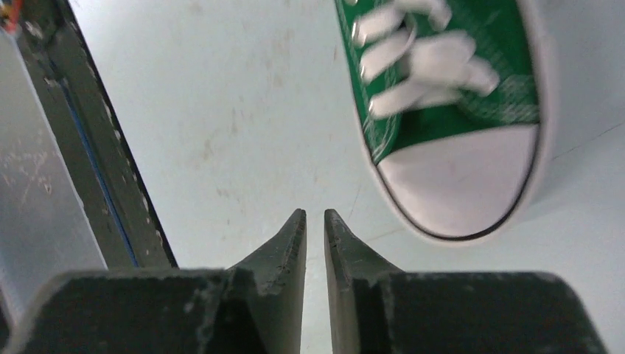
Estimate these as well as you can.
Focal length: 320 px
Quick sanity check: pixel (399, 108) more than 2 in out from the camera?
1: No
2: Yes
2
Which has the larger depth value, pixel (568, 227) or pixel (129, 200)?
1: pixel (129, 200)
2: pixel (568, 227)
1
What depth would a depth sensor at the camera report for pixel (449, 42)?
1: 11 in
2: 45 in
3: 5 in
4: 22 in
3
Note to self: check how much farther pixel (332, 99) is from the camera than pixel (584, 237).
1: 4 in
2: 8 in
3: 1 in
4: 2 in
4
